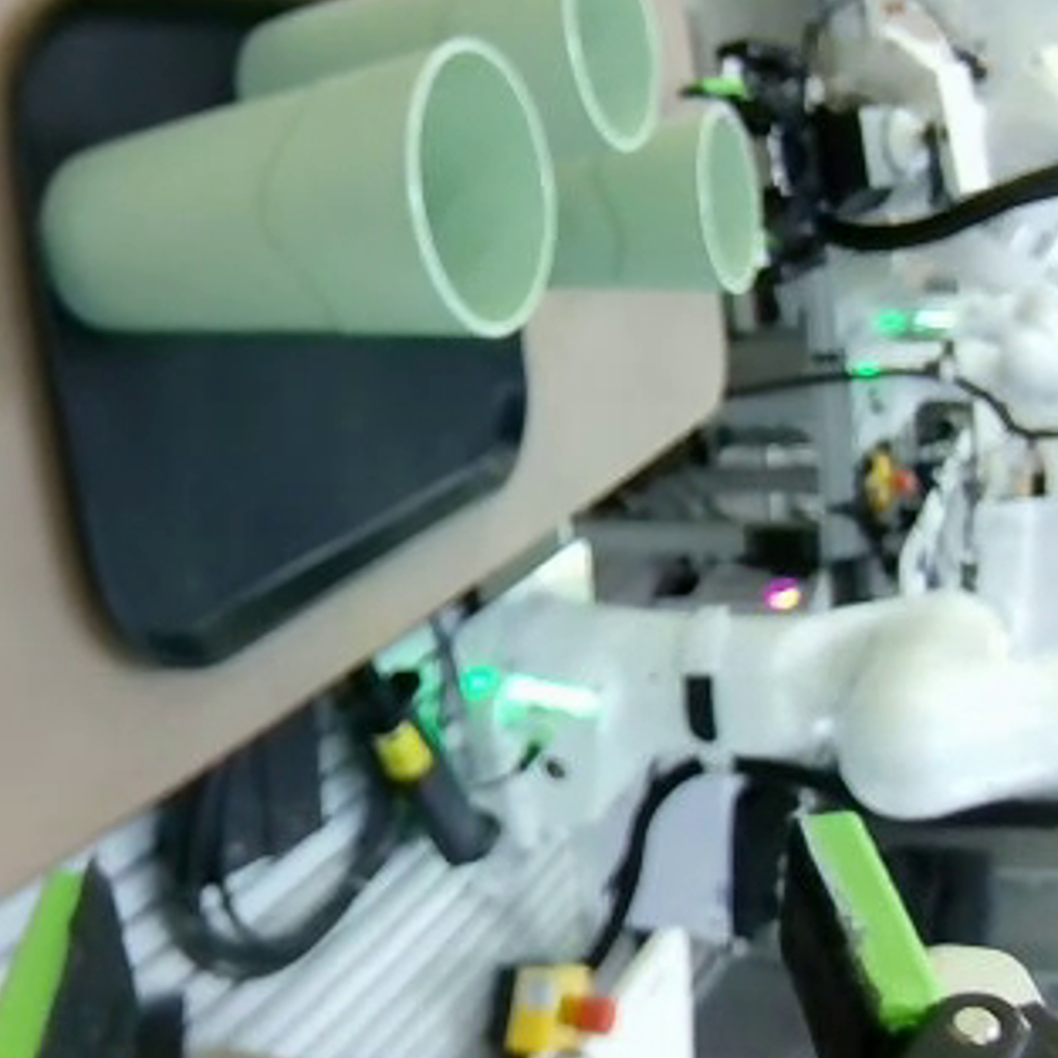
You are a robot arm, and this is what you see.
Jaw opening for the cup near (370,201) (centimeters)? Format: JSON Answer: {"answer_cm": 7.2}
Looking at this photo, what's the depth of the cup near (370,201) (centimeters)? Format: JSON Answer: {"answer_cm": 32.6}
